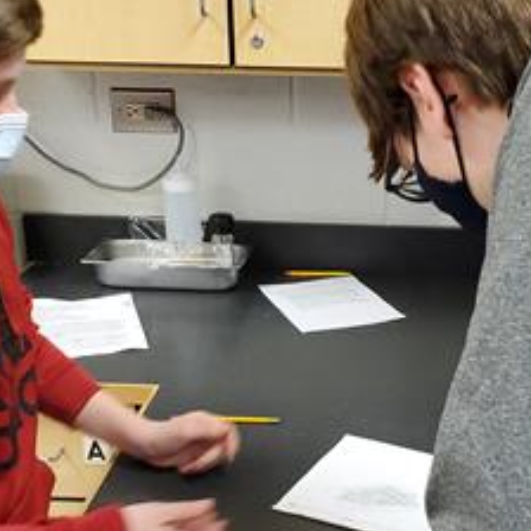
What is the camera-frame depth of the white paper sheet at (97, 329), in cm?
160.6
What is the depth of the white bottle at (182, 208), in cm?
183.2
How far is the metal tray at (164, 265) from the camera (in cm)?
179.7
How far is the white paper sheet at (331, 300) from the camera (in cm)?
175.0
